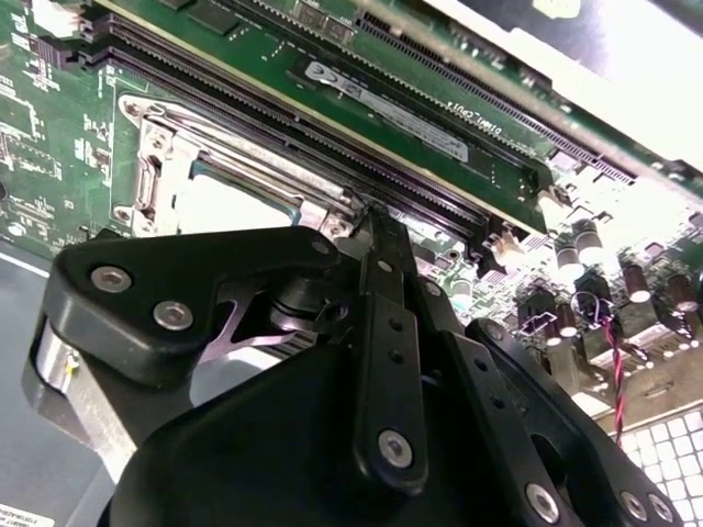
**Estimate the true distance between the spot at pixel (x=314, y=366) and the spot at pixel (x=605, y=227). Use mm. A rough figure will do. Leave out the unit.**
117

**Determine whether the spot at pixel (x=314, y=366) or the spot at pixel (x=302, y=234) is closer to the camera.**
spot at pixel (x=314, y=366)

**Estimate how far from the lens the spot at pixel (x=149, y=490) is. Use mm. A rough figure will do. Leave out the unit.**
52

